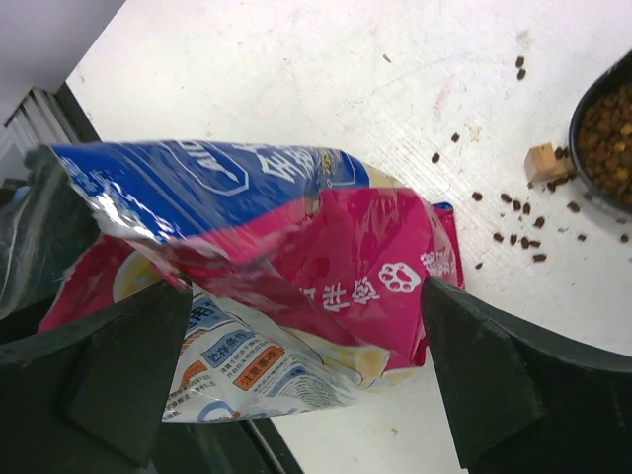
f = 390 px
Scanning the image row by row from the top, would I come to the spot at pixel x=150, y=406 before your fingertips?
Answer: No.
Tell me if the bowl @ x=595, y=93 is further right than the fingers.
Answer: yes
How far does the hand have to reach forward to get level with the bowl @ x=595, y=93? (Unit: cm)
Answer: Estimated 18.6 centimetres.
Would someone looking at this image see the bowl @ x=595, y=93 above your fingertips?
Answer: Yes.
